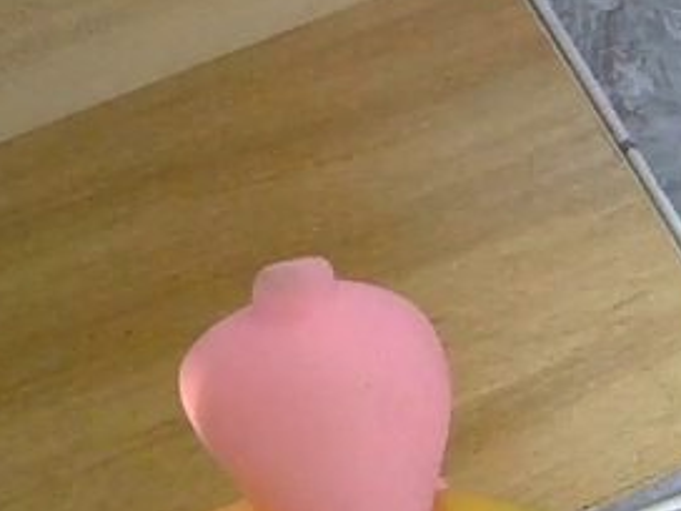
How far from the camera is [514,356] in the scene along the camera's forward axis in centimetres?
12.6

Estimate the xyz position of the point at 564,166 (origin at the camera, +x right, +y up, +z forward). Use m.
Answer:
(0.031, 0.012, 0.133)

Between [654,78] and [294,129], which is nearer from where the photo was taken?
[294,129]

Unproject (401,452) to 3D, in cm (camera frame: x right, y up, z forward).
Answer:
(0.5, -1.7, 8.5)

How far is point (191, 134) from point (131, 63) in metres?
0.02

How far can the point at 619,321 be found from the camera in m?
0.13

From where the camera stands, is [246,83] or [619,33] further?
[619,33]

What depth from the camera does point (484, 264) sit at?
0.425ft

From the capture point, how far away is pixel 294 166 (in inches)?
5.37

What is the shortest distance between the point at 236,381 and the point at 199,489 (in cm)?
3.9

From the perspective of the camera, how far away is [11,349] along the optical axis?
0.13 meters

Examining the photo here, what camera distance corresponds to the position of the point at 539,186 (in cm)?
13.3

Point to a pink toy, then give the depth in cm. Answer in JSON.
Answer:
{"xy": [311, 412], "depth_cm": 8.5}

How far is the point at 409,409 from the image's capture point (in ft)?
0.28

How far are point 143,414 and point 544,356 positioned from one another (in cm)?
5.1

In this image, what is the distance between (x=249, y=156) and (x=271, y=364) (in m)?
0.06

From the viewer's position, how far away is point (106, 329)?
5.14 inches

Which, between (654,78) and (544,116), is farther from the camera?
(654,78)
